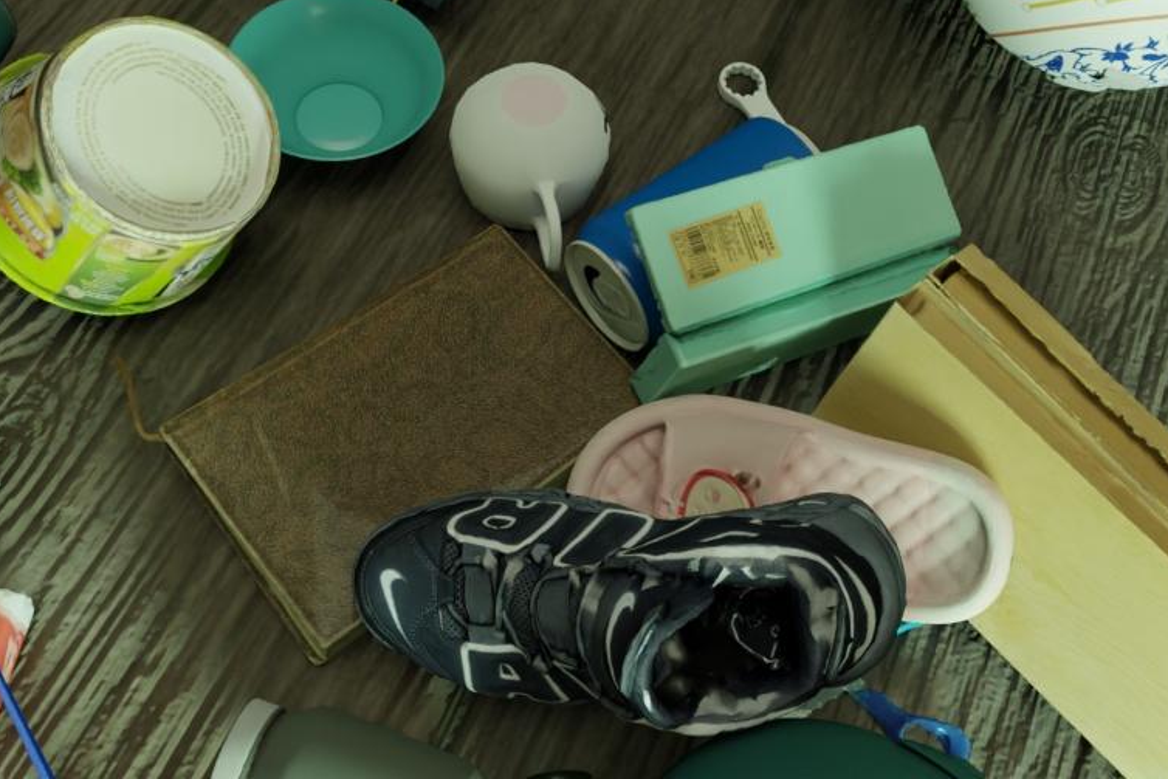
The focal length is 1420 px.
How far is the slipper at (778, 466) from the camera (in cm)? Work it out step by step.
Edge pixels: (604, 427), (1006, 582)
Physical span parallel to the image plane ≈ 20.9 cm
Apparent span = √((1006 - 604)² + (582 - 427)²) = 431 px
Depth = focal length · physical span / apparent span = 1420 · 20.9 / 431 = 68.9 cm
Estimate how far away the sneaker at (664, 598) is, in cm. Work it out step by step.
Edge pixels: (354, 598), (905, 605)
Physical span parallel to the image plane ≈ 23.1 cm
Apparent span = √((905 - 354)² + (605 - 598)²) = 551 px
Depth = focal length · physical span / apparent span = 1420 · 23.1 / 551 = 59.5 cm
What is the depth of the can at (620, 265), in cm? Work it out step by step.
Edge pixels: (775, 119), (600, 331)
Physical span parallel to the image plane ≈ 15.4 cm
Apparent span = √((775 - 600)² + (331 - 119)²) = 275 px
Depth = focal length · physical span / apparent span = 1420 · 15.4 / 275 = 79.5 cm
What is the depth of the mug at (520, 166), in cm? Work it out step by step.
Edge pixels: (560, 69), (492, 222)
Physical span parallel to the image plane ≈ 9.5 cm
Apparent span = √((560 - 492)² + (222 - 69)²) = 167 px
Depth = focal length · physical span / apparent span = 1420 · 9.5 / 167 = 80.8 cm
